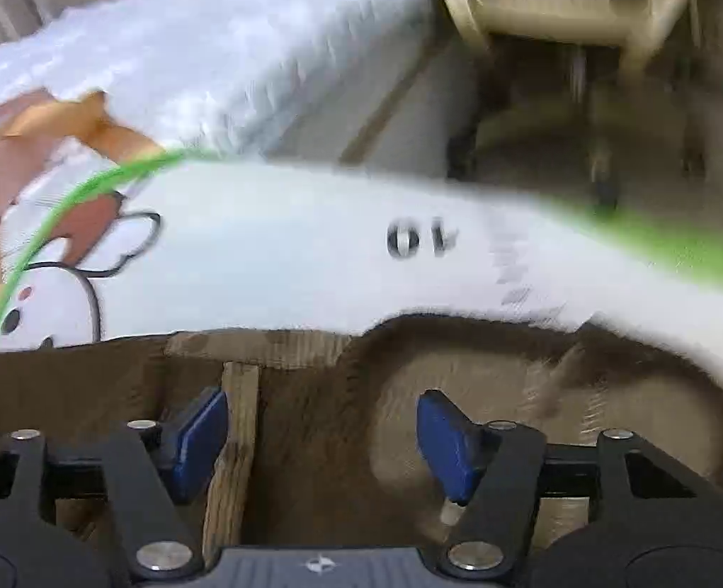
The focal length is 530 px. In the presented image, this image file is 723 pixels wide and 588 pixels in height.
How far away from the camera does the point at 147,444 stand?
3.52 inches

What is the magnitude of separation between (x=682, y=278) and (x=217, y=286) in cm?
20.1

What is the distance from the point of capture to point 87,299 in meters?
0.247

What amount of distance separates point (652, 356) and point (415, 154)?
81.8cm

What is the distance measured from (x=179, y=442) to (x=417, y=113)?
871mm

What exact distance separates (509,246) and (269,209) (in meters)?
0.121

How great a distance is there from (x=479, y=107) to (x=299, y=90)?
0.812 metres

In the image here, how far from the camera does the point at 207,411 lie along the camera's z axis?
0.106 meters

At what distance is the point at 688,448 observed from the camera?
136 mm

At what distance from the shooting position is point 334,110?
59.6 cm

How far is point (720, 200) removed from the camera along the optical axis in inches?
37.28

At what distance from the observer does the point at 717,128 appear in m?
1.117

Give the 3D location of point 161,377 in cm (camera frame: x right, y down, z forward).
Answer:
(-7.5, 3.2, 18.7)

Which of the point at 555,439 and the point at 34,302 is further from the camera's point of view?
the point at 34,302

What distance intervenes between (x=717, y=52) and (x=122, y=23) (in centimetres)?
161.1

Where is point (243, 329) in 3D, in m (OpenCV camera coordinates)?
(-0.044, 0.014, 0.194)

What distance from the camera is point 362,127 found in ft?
2.258

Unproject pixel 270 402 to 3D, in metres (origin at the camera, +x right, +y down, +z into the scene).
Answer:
(-0.030, 0.037, 0.172)

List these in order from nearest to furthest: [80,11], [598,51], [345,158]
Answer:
[345,158] → [598,51] → [80,11]

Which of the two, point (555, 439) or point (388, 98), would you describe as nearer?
point (555, 439)

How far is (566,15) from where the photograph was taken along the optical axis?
2.312 feet

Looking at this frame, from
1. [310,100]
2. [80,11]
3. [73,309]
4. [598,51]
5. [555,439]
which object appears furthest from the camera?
[80,11]

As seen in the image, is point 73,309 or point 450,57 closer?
point 73,309
